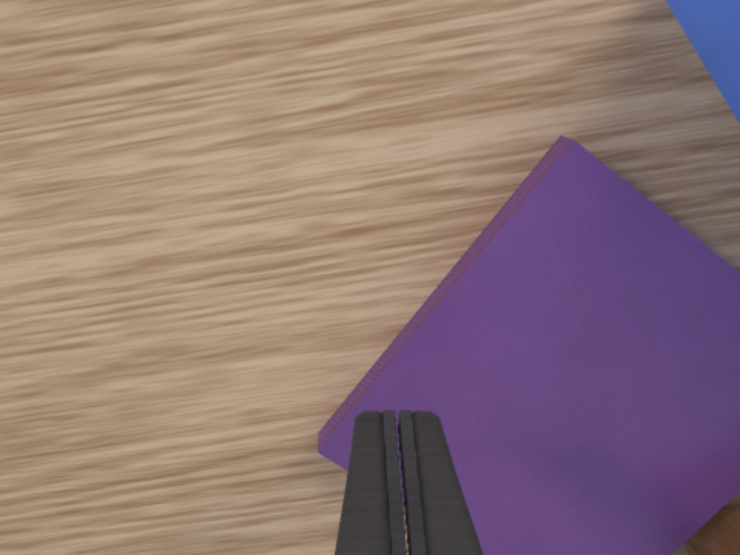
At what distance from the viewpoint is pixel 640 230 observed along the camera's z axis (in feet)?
0.505

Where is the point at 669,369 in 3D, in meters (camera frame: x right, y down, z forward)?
(0.075, 0.023, 0.166)

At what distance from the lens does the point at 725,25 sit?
0.436 ft

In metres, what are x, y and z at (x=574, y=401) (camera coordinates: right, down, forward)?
(0.052, 0.032, 0.168)

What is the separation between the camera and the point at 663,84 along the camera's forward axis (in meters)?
0.153

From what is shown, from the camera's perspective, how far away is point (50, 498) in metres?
0.181

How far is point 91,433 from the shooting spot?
175mm

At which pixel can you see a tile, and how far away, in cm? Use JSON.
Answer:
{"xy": [597, 381], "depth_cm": 16.6}

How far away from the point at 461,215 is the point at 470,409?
0.162 ft

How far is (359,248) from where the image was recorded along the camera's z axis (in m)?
0.162

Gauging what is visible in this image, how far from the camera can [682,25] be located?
0.486ft

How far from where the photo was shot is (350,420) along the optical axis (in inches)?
6.55
